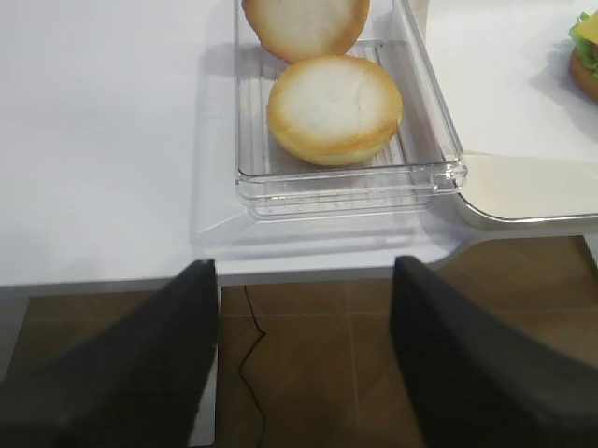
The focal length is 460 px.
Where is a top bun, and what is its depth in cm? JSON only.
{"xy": [297, 30], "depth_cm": 35.9}
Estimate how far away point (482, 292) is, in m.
1.181
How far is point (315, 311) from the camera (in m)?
1.145
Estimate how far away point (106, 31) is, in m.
0.422
